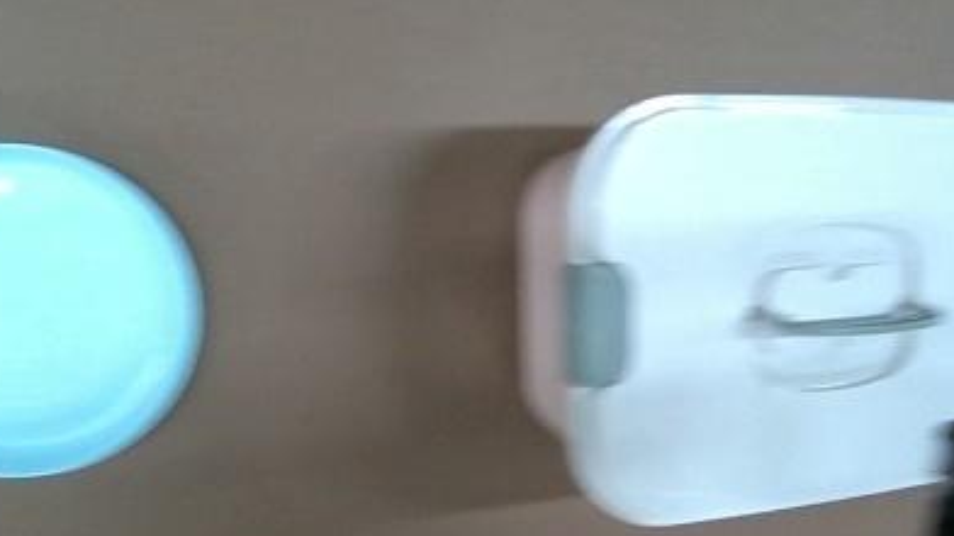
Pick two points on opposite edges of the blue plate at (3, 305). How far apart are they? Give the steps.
Actual size ~ 18.5 cm
Edge pixels: (6, 144), (6, 476)
Size in pixels = 476 - 144 = 332 px
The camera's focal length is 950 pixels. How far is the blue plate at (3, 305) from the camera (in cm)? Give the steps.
Distance from the camera = focal length * actual size / size in pixels = 950 * 18.5 / 332 = 52.9 cm
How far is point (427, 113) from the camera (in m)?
0.60
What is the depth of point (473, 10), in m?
0.61
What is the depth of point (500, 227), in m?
0.63
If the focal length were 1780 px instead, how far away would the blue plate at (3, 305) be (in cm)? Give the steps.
Distance from the camera = focal length * actual size / size in pixels = 1780 * 18.5 / 332 = 99.2 cm
